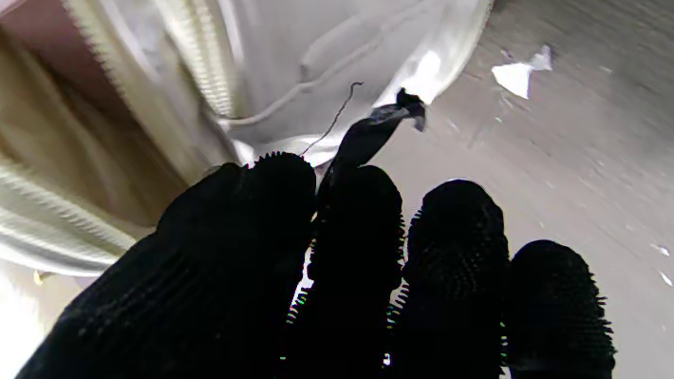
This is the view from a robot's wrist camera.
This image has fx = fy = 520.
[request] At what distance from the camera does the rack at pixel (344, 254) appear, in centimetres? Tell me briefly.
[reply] I don't see the rack anywhere in the frame.
